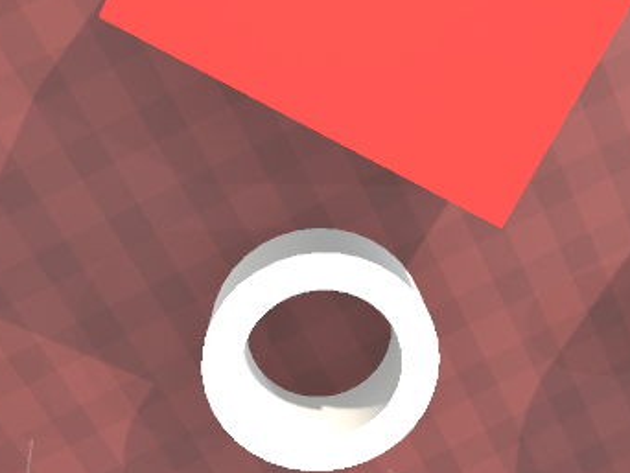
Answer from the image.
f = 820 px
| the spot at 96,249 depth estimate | 177 mm |
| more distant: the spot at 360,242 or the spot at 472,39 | the spot at 360,242 |
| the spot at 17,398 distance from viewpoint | 185 mm |
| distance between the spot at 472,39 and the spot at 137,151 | 75 mm |
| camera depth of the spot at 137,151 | 172 mm |
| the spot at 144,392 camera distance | 186 mm |
